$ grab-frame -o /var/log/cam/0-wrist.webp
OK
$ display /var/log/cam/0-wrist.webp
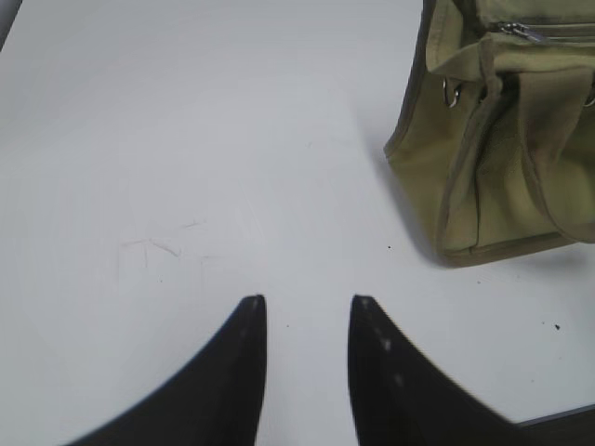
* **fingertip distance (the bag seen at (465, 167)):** 10.7 inches.
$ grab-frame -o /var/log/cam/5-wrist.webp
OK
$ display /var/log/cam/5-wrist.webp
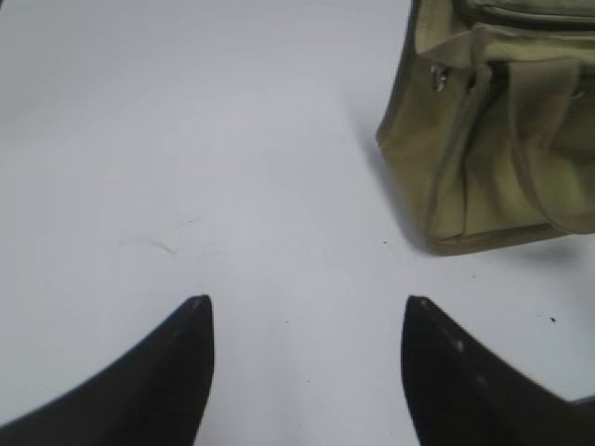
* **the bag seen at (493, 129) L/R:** Right.
